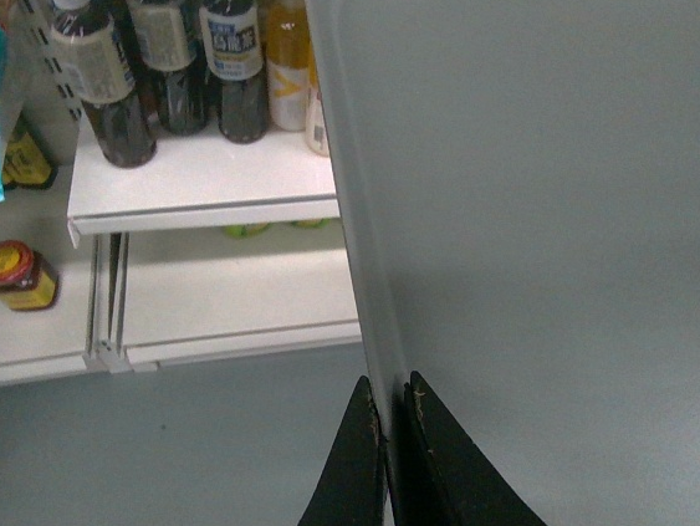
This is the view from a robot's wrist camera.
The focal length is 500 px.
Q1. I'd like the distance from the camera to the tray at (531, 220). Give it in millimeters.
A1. 123 millimeters

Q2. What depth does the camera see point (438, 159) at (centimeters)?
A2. 13.2 centimeters

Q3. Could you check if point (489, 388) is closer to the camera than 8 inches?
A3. yes

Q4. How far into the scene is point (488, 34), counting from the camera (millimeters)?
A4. 151 millimeters

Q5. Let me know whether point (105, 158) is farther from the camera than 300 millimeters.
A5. yes

